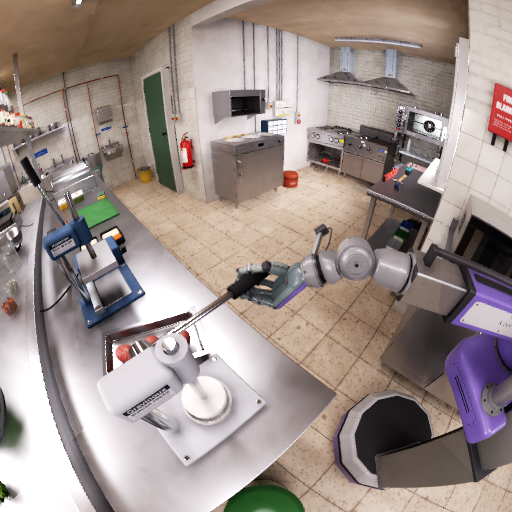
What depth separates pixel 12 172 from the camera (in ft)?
7.820

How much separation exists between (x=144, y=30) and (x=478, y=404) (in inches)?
162.22

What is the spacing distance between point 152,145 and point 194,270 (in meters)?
2.788

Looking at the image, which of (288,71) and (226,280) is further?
(288,71)

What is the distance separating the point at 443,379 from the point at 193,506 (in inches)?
55.46

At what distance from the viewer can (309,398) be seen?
0.516 meters

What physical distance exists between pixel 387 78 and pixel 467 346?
14.444ft

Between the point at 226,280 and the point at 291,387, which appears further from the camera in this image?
the point at 226,280

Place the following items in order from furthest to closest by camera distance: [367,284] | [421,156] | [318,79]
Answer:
1. [318,79]
2. [421,156]
3. [367,284]

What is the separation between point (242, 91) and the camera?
7.754 feet

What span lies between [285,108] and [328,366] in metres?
3.681

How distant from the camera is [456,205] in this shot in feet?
3.479

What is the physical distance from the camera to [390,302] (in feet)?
6.045

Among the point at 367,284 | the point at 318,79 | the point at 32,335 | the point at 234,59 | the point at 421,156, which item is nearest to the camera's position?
the point at 32,335

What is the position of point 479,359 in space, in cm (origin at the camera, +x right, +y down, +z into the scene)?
(55.8, 25.8, 35.9)

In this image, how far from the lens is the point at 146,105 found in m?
3.110

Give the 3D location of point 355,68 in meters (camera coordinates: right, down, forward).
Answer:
(1.917, -3.612, 3.254)

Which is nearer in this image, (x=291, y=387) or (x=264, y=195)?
(x=291, y=387)

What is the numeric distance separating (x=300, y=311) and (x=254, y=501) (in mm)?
1423

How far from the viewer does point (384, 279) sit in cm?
35.8

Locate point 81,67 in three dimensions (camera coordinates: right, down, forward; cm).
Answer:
(-315.2, -340.5, 243.5)

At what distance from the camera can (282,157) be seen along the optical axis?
10.405 ft

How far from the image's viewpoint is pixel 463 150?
0.879 meters
